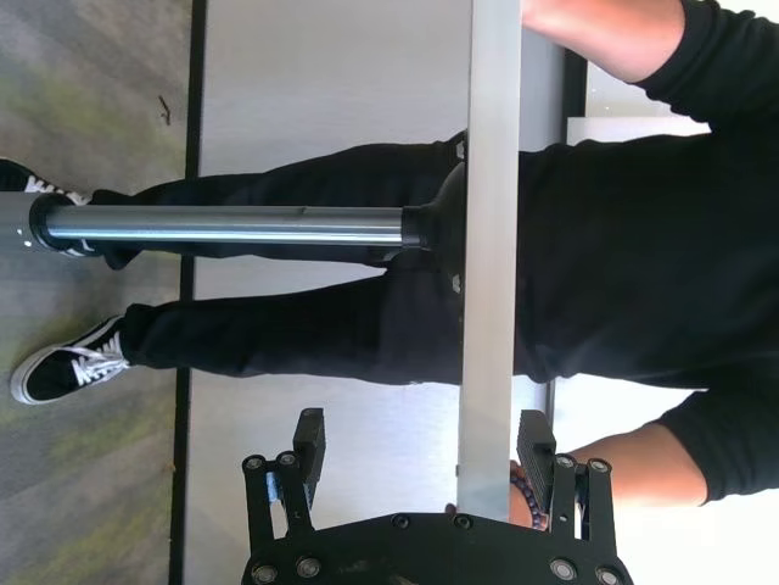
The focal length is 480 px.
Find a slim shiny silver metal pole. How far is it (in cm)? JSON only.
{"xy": [347, 226], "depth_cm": 35.0}
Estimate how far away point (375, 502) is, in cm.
123.9
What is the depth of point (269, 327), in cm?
73.8
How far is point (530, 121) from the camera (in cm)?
117.8
